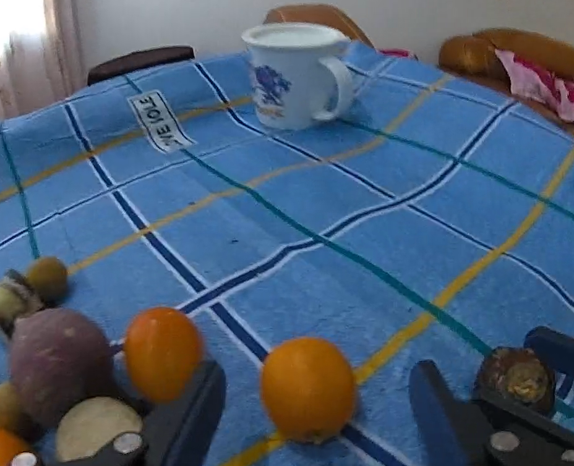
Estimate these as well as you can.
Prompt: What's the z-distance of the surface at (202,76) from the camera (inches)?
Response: approximately 15.6 inches

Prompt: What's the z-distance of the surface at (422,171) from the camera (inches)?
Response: approximately 11.6 inches

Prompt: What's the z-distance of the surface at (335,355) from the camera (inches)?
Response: approximately 5.2 inches

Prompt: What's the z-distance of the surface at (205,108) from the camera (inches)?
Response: approximately 15.2 inches

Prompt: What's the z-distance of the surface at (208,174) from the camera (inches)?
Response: approximately 11.6 inches

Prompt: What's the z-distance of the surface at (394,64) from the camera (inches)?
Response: approximately 15.8 inches

